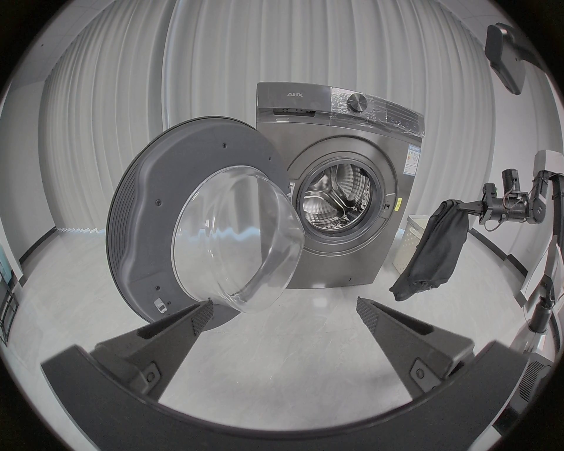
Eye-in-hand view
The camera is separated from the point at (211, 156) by 0.201 m.
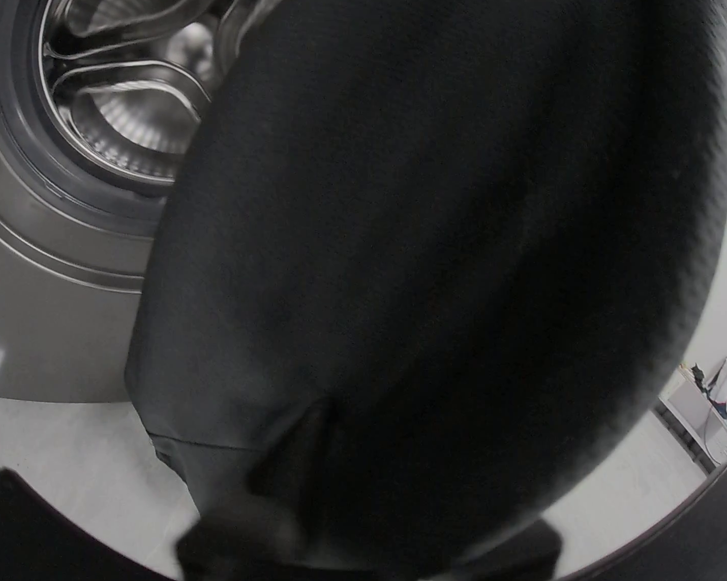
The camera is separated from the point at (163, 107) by 0.314 m.
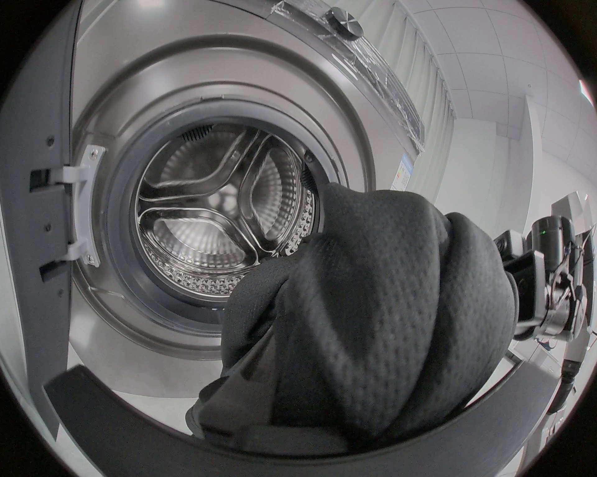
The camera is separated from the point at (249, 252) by 0.540 m.
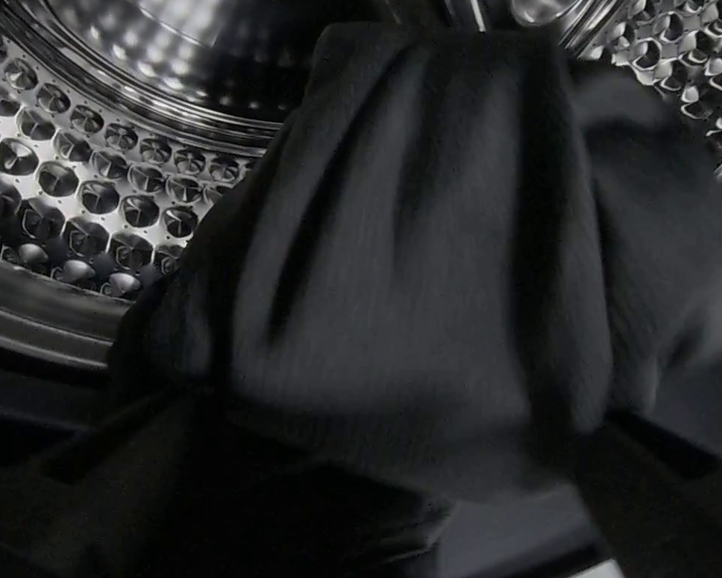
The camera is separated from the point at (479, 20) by 0.237 m.
